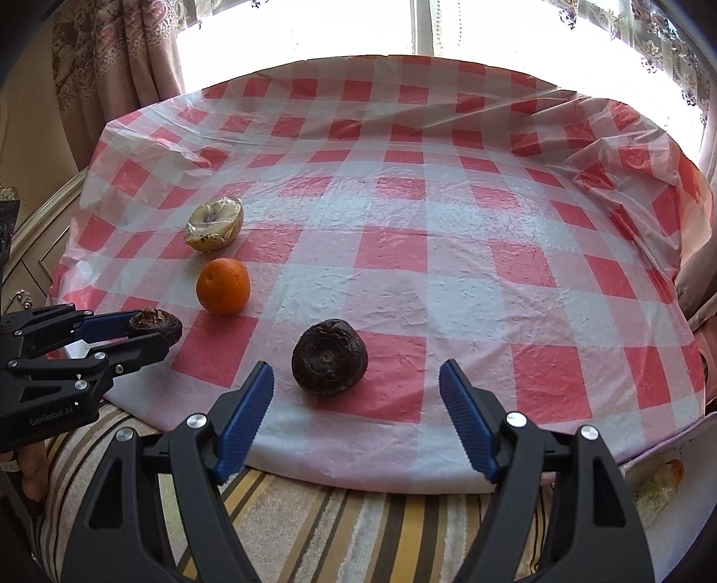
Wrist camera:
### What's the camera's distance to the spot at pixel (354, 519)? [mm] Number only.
99

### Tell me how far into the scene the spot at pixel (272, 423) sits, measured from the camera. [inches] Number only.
5.4

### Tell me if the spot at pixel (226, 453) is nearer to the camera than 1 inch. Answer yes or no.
No

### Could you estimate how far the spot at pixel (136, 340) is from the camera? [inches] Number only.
4.8

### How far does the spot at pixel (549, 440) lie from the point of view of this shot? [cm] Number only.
6.2

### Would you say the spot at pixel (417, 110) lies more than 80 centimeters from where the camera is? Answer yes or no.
No

